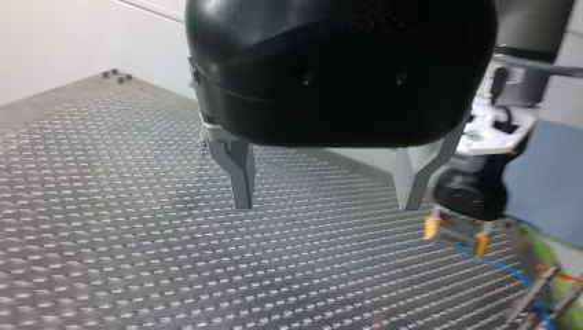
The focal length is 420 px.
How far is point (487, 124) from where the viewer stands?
357 millimetres

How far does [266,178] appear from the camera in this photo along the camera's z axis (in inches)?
24.74

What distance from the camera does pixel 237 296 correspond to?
410 mm

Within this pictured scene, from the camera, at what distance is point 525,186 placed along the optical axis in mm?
907

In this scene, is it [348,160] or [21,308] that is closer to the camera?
[21,308]

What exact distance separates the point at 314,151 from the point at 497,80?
16.49 inches

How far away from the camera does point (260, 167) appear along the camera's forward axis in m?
0.66

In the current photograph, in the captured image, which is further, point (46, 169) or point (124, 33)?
point (124, 33)

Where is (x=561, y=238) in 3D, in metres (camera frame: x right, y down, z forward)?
(0.498, 0.114, 0.787)

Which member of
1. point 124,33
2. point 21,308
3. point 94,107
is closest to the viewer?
point 21,308

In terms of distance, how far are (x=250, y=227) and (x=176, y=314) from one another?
0.526ft

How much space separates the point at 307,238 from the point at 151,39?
3.156ft

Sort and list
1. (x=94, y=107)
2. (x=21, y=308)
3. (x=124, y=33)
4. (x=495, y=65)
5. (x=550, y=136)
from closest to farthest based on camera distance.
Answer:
(x=21, y=308), (x=495, y=65), (x=94, y=107), (x=550, y=136), (x=124, y=33)

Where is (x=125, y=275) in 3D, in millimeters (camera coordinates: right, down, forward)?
(-159, 91, 391)

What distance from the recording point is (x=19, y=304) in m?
0.33

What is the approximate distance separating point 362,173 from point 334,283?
313mm

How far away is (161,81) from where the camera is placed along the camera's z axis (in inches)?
50.76

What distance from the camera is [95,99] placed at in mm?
680

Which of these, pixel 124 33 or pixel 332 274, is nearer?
pixel 332 274

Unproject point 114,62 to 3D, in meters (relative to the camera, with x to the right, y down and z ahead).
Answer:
(-0.560, -0.356, 1.294)

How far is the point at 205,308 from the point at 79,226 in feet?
0.53

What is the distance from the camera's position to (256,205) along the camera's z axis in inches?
21.93

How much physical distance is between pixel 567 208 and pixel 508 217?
0.19m
